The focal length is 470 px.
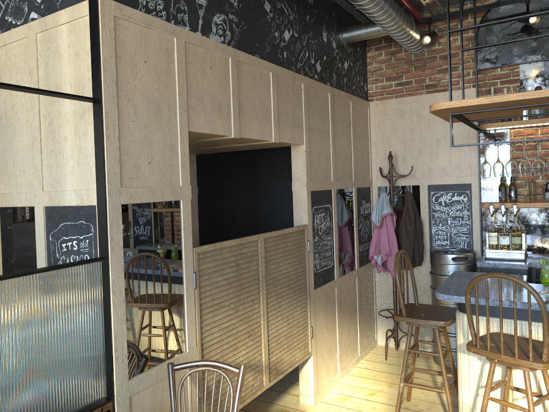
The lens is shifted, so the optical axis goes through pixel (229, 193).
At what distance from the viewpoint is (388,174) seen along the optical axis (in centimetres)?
454

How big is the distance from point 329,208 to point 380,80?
1.69m

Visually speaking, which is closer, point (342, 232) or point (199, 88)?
point (199, 88)

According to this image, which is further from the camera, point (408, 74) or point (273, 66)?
point (408, 74)

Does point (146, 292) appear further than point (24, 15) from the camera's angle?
No

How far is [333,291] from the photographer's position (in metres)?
3.99

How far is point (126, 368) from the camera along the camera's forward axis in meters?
2.05

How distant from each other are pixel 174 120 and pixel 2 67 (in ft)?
3.04

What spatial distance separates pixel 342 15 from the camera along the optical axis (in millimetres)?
4350

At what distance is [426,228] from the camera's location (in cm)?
462

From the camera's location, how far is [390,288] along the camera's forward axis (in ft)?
15.9

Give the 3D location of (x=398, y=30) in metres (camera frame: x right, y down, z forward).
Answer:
(1.40, -1.35, 3.91)

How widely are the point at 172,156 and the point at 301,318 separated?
1787 millimetres

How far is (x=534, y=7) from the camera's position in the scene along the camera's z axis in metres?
4.07

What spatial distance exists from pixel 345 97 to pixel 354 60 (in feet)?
1.69

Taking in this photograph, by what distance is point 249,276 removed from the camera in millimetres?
2916

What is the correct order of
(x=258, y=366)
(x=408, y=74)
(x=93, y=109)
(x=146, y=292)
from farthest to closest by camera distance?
(x=408, y=74), (x=258, y=366), (x=146, y=292), (x=93, y=109)

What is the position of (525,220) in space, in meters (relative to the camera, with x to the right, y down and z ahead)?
(2.60, 0.23, 4.16)

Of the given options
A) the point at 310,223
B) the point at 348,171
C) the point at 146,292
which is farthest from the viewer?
the point at 348,171

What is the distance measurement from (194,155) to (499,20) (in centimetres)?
245

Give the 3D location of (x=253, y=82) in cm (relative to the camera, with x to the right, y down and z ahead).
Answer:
(15, -70, 300)

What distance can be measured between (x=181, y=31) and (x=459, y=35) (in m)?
3.18

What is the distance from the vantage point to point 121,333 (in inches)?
79.9
